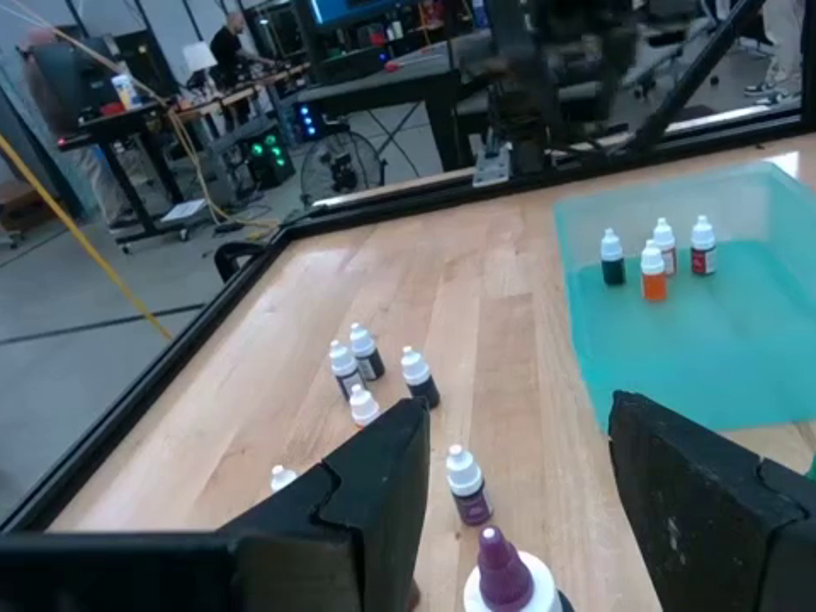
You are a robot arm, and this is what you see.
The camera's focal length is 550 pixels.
**Question:** lateral/vertical alignment correction for the purple-topped bottle seen at (500,570)
**Answer:** 0.000 m to the left, then 0.059 m down

**Question:** Lateral offset, tool tip to the tray bottles seen at (657,257)?
**Answer:** 0.137 m to the right

**Question:** After going 0.6 m forward, am I still short of the tray bottles seen at (657,257)? True or false?
**Answer:** false

**Question:** How far does the hand need to go straight ahead to be even with the purple-topped bottle seen at (500,570)?
**Answer:** 0.017 m

